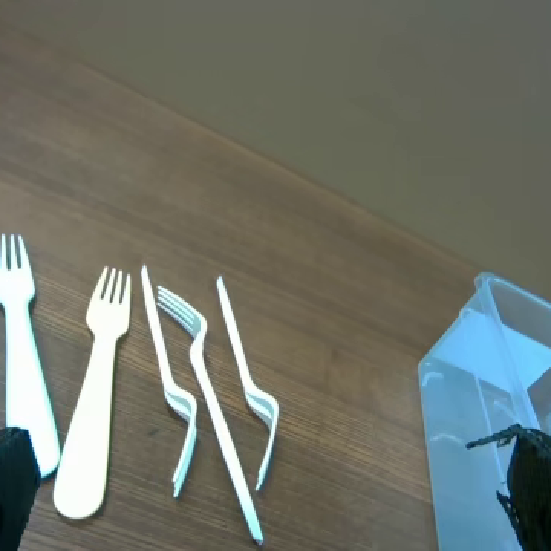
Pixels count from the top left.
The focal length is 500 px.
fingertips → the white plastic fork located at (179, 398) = 20.2 centimeters
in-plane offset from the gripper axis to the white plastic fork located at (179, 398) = left by 5.5 centimeters and down by 11.7 centimeters
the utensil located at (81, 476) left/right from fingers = left by 9.1 centimeters
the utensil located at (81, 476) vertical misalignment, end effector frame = down by 11.6 centimeters
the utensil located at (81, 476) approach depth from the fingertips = 9.7 centimeters
